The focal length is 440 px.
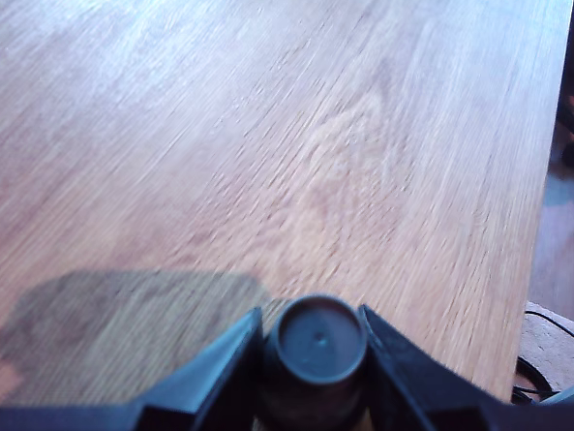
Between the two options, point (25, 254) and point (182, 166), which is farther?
point (182, 166)

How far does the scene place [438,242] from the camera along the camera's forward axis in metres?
0.173

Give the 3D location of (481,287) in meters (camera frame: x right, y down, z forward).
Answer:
(0.073, 0.027, 0.166)

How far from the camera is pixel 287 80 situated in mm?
210

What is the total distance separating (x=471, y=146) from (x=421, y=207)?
48 mm

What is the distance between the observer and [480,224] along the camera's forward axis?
0.595ft

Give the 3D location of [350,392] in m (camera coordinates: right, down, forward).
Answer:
(0.016, 0.043, 0.107)

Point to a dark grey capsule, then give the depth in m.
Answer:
(317,348), 0.104 m

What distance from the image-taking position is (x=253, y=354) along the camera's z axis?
0.113 meters

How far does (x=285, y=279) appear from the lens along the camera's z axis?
15.5cm

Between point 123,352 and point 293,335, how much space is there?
0.060m

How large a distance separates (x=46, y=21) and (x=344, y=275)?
17.9 centimetres

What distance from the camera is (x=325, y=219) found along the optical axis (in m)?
0.171

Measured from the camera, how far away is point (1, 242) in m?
0.146

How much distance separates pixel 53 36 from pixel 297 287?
0.525ft

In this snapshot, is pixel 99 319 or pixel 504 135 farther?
pixel 504 135

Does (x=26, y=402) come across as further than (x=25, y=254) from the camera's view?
No

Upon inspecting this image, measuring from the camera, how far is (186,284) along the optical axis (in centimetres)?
14.9
